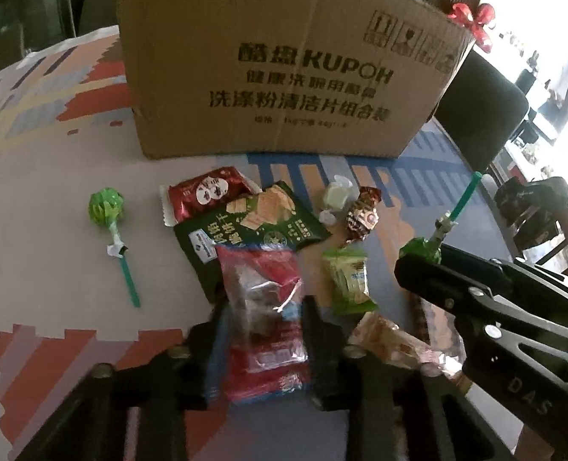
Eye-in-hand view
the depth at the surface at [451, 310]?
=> Close to 94 mm.
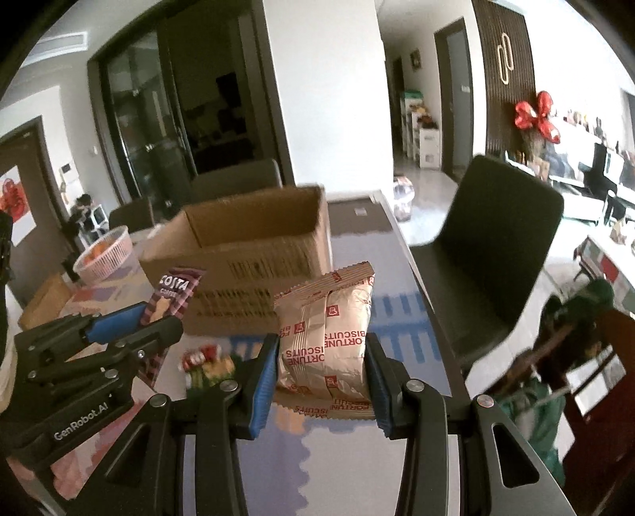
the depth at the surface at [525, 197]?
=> Close to 412 mm.
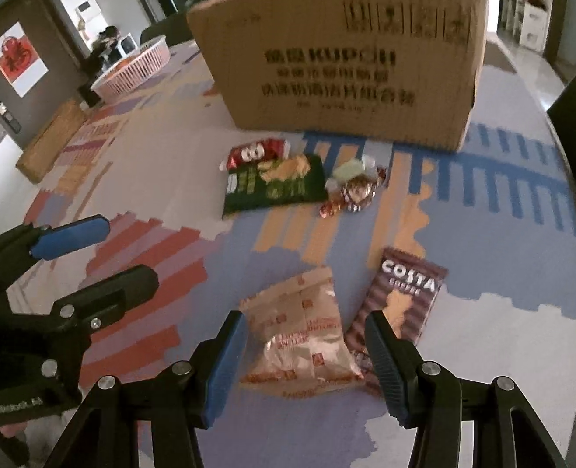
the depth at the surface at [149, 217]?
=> Close to 258 mm.
